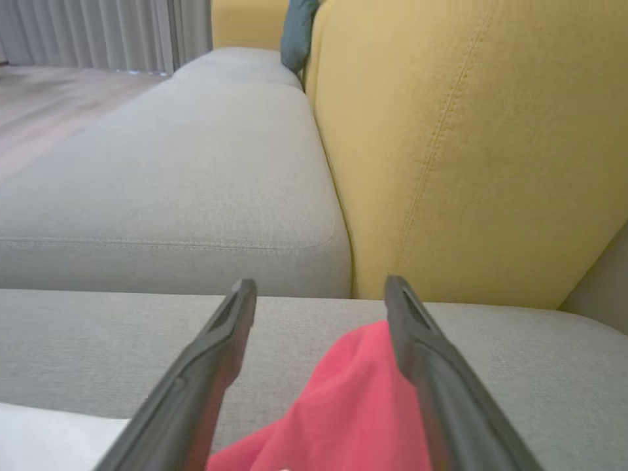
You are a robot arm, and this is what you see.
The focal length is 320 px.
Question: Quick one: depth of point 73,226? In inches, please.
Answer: 16.4

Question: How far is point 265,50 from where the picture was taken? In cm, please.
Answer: 224.9

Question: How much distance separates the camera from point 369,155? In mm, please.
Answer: 468

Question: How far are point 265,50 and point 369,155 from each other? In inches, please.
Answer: 84.4

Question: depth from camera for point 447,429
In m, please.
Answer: 0.062

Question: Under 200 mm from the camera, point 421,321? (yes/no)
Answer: yes

